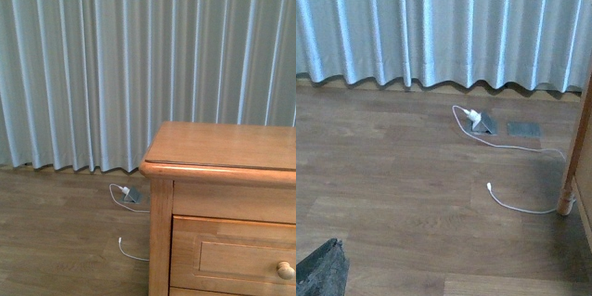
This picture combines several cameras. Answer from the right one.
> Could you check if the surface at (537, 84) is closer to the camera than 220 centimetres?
yes
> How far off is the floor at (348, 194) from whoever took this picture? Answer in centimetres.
Looking through the camera, the floor at (348, 194) is about 103.3 centimetres away.
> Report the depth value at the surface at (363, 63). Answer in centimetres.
Seen from the camera, the surface at (363, 63) lies at a depth of 171.9 centimetres.
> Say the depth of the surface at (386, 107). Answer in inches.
Relative to the camera, the surface at (386, 107) sits at a depth of 61.5 inches.
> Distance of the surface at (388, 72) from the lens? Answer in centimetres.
The distance from the camera to the surface at (388, 72) is 172.9 centimetres.
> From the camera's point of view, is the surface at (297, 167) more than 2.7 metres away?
no
